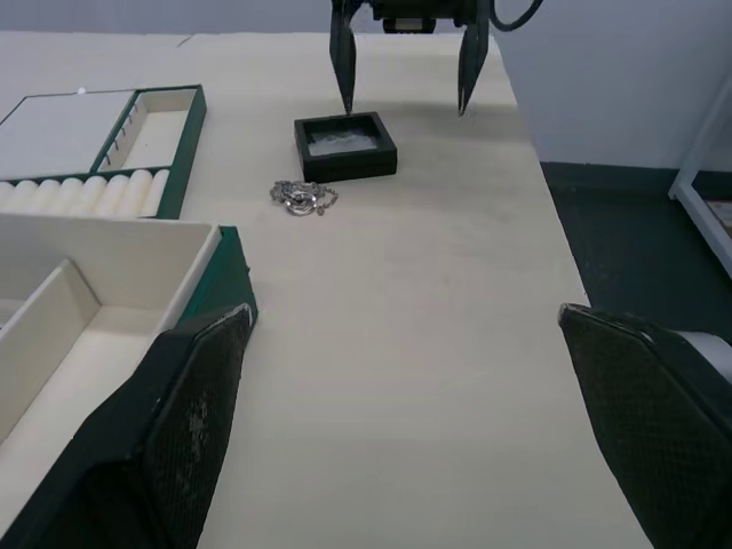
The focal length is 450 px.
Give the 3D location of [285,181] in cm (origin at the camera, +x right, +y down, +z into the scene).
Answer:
(-5.6, -6.5, 31.8)

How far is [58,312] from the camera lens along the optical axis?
0.669 feet

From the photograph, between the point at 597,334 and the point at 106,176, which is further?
the point at 106,176

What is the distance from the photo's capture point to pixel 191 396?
0.07m

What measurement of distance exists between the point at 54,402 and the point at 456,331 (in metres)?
0.18

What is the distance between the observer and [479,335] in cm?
21.6

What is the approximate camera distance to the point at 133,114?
38.0 centimetres

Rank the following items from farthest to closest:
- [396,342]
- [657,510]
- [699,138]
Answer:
[699,138] → [396,342] → [657,510]

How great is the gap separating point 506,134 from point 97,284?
0.31m

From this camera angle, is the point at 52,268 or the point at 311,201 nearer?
the point at 52,268

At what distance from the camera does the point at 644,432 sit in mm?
71

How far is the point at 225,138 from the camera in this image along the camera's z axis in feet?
1.23

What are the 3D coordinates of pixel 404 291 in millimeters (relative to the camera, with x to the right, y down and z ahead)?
(20, 9, 240)

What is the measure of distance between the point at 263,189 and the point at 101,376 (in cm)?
16.4

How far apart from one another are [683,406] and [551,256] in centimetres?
20.5

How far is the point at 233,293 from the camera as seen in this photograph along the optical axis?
7.74 inches

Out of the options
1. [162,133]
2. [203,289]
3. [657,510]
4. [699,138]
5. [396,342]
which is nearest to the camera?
[657,510]

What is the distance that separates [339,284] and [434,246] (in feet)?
0.20

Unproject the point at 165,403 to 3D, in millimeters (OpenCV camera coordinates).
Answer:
(-27, 18, 61)

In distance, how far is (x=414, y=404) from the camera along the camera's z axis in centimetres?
19.0

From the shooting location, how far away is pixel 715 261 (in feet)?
3.63

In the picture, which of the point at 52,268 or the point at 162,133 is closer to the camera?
the point at 52,268

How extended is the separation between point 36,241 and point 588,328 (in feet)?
0.76
